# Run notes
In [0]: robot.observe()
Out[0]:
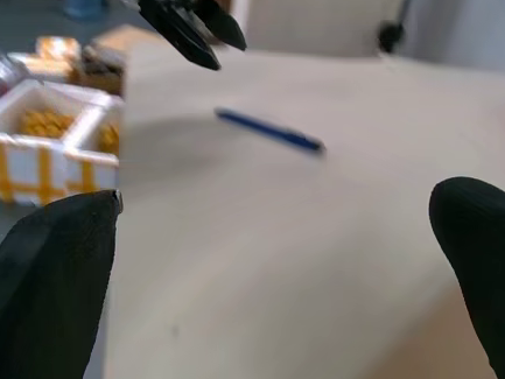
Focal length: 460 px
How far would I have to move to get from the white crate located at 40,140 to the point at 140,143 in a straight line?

0.98m

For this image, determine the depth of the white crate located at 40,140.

1.25m

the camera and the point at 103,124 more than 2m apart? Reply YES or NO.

NO

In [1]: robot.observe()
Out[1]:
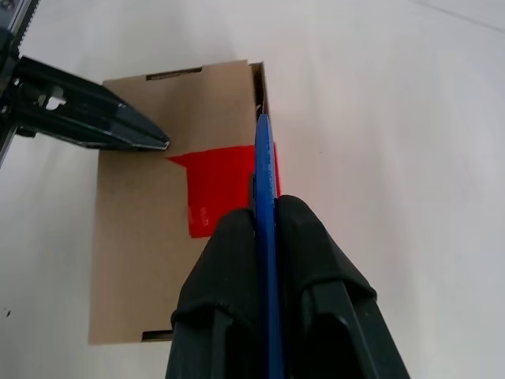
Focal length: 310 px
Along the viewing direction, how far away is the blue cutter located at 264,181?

0.09m

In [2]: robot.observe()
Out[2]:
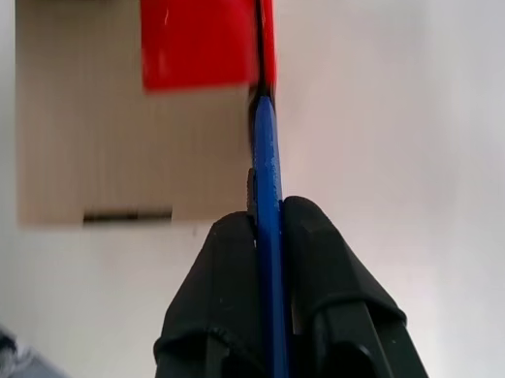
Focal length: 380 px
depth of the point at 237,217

0.08m

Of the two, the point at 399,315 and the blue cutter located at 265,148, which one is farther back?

the blue cutter located at 265,148

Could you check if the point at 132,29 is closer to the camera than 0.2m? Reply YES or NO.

YES

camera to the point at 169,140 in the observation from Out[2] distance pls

0.12m

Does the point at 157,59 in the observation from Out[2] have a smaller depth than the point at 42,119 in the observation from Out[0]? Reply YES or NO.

YES

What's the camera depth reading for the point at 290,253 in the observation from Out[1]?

0.07m

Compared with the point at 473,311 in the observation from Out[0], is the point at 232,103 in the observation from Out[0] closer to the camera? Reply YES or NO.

NO

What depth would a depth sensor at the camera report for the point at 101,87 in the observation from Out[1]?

0.14m

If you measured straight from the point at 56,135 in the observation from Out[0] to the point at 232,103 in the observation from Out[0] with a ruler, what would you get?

1.02m

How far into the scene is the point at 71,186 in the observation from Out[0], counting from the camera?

1.28m

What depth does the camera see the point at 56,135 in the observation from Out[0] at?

1.36m

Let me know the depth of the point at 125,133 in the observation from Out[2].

0.12m

